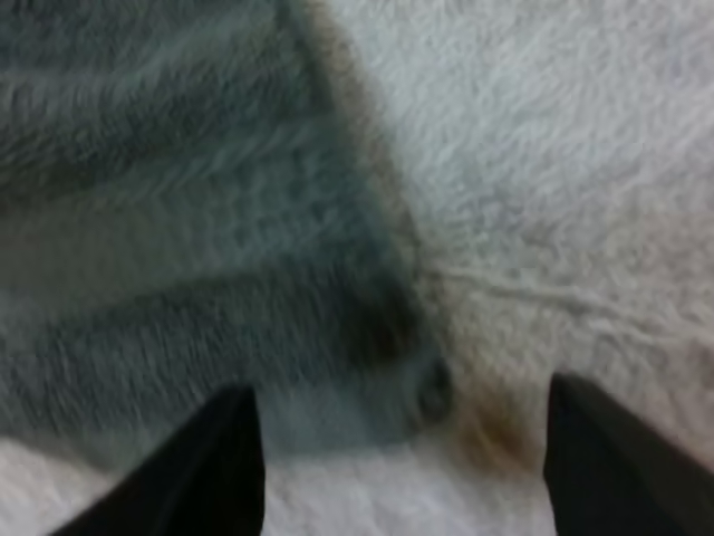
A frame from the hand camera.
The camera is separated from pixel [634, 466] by 7.4 centimeters.
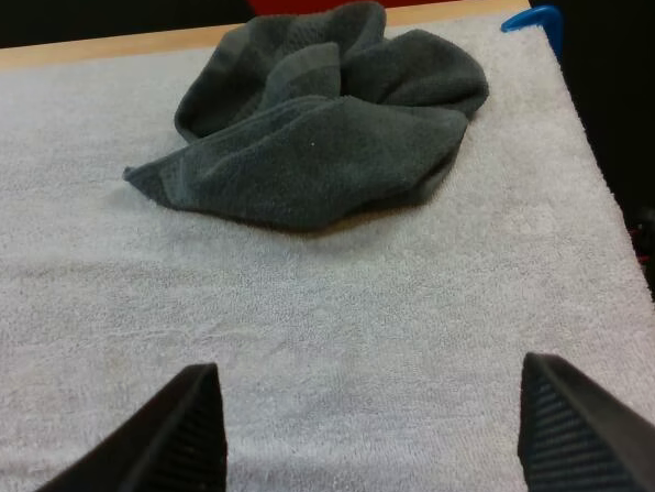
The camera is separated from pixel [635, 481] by 7.7 centimeters.
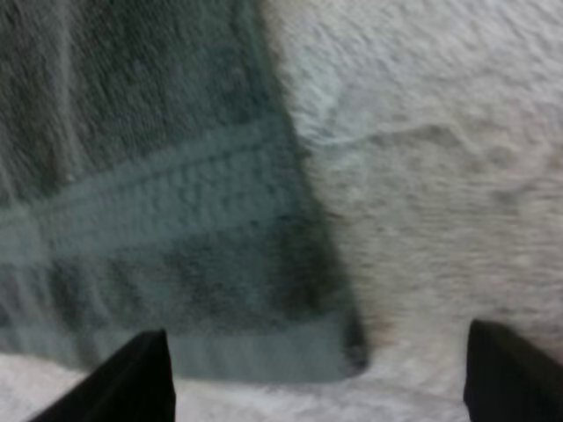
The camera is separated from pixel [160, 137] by 16.6 centimeters.
